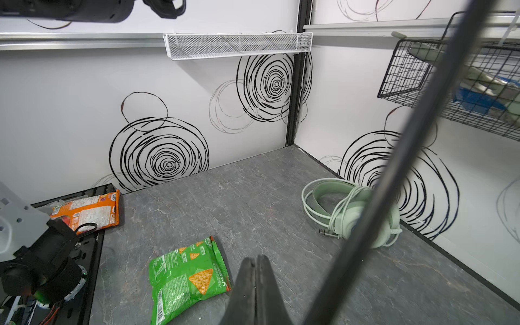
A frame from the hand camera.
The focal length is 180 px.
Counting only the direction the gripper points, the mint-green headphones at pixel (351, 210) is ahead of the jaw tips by 0.252 m.
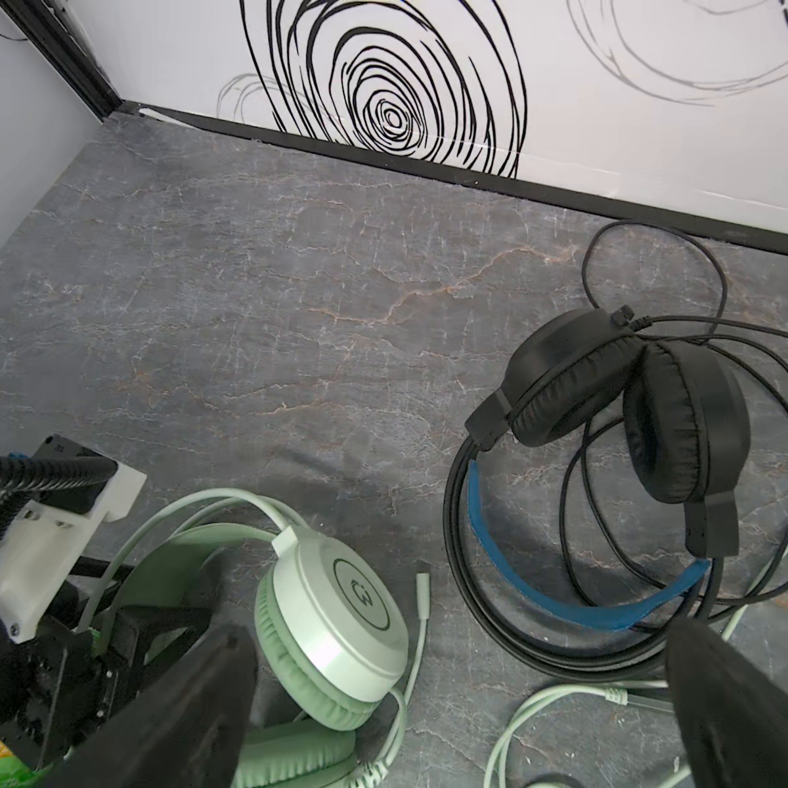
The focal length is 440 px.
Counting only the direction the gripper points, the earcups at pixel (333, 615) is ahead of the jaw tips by 0.085 m.
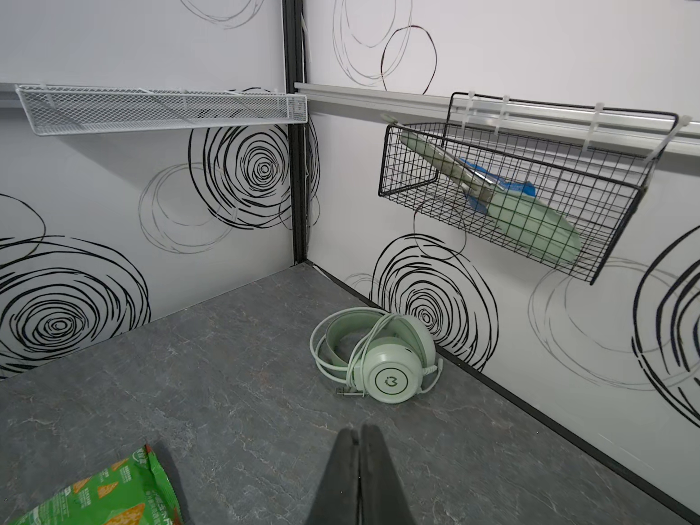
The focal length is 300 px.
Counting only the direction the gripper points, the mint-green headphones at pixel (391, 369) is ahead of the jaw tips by 0.287 m.
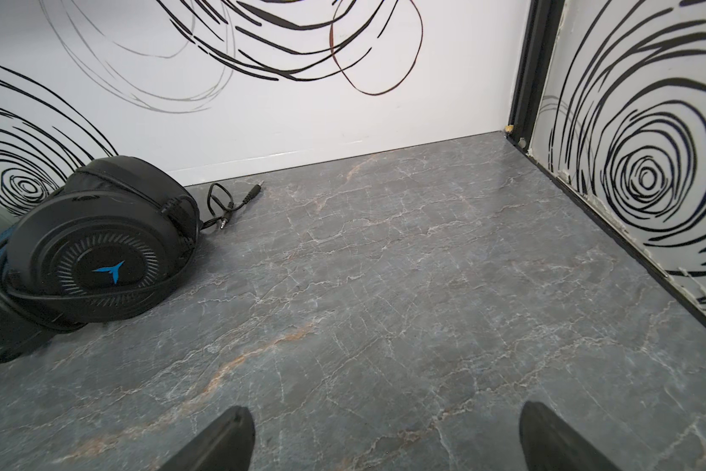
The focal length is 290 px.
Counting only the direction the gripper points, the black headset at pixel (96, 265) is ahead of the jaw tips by 0.127 m.
